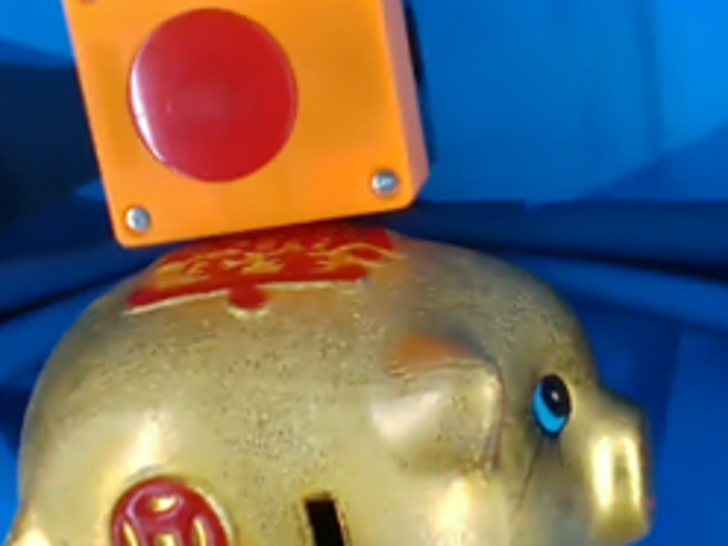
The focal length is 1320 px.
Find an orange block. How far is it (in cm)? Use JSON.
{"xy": [236, 27], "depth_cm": 30.3}
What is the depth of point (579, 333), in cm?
33.3
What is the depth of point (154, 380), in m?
0.302
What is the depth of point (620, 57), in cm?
37.0
